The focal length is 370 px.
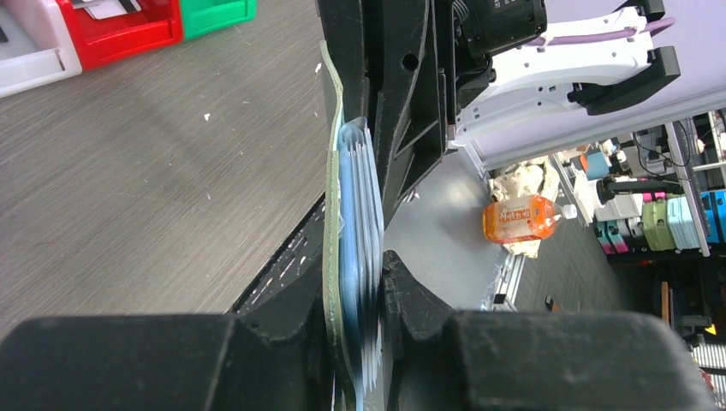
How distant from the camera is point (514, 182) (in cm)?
95.7

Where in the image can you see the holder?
[330, 172]

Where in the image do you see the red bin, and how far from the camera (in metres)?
(129, 30), 0.388 metres

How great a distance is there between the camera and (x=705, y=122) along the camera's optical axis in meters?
4.411

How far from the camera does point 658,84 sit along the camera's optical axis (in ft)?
1.247

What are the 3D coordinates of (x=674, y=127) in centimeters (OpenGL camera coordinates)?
(70.9, 18.4, -83.3)

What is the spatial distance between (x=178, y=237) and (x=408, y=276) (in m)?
0.394

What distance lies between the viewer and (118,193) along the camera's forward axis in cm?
39.4

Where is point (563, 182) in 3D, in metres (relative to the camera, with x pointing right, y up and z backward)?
(0.765, 0.095, -1.401)

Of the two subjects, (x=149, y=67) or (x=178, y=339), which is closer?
(x=178, y=339)

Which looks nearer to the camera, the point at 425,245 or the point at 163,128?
the point at 163,128

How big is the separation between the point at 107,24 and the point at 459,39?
0.394m

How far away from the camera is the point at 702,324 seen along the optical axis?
3136mm

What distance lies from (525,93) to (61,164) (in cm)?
54.4

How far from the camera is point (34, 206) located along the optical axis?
13.58 inches

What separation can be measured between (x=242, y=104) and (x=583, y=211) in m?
1.391

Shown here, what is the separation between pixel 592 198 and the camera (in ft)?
4.731

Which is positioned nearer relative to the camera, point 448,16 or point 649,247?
point 448,16

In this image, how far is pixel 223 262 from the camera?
46.0 cm
